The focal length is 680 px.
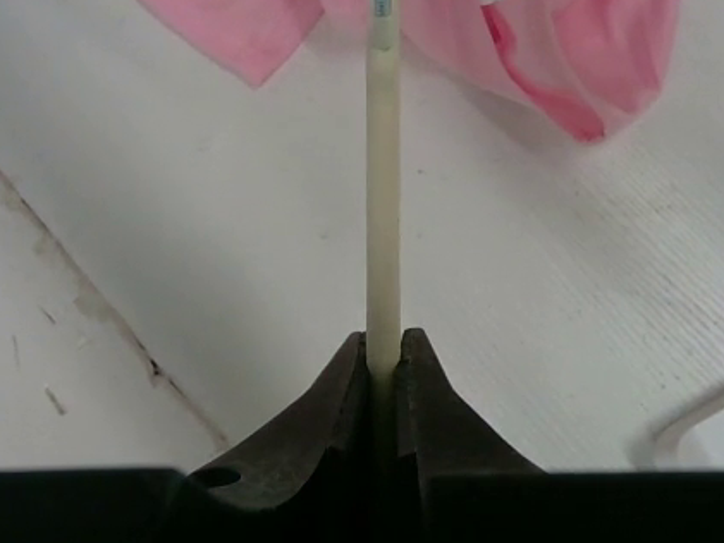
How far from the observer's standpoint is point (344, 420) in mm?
95

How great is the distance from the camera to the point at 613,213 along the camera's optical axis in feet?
1.12

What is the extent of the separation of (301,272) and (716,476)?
0.34 meters

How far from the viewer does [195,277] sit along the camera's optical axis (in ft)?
1.24

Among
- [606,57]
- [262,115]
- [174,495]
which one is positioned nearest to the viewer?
[174,495]

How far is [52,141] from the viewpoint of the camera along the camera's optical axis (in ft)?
1.29

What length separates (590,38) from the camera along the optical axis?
31.7cm

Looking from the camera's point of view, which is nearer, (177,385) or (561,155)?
(561,155)

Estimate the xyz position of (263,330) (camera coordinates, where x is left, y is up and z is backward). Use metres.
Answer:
(0.052, -0.032, -0.369)

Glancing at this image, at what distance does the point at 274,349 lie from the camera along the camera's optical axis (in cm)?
36.8

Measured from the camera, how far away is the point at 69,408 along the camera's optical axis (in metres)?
0.38

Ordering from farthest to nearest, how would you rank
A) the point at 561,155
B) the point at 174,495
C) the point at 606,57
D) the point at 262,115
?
the point at 262,115
the point at 561,155
the point at 606,57
the point at 174,495

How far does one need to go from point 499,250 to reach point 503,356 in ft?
0.18

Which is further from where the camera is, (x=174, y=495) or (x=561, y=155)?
(x=561, y=155)

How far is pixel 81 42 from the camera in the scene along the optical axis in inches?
15.49

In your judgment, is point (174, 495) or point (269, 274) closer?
point (174, 495)

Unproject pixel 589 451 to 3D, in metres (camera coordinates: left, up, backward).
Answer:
(-0.115, -0.091, -0.339)

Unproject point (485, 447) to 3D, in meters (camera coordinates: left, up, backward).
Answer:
(-0.015, -0.022, -0.083)

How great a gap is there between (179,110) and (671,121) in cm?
26.4

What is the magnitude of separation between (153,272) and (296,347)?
0.09 metres

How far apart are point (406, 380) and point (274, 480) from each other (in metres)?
0.04

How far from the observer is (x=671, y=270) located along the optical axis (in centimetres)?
33.5

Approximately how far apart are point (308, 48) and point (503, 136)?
0.383ft
